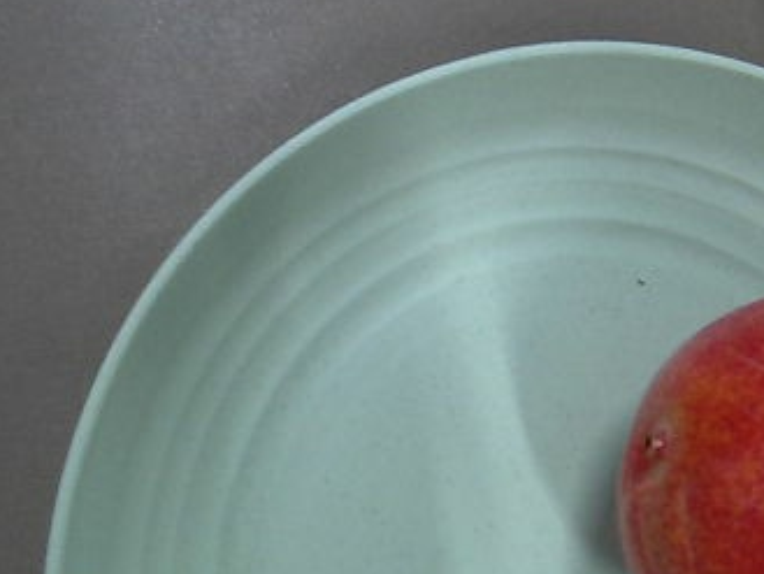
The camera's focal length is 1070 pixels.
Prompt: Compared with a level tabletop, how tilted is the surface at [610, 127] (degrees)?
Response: 31°

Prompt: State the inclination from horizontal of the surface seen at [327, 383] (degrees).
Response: 4°

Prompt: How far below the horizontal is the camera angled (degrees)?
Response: 74°

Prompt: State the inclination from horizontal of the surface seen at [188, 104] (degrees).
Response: 0°

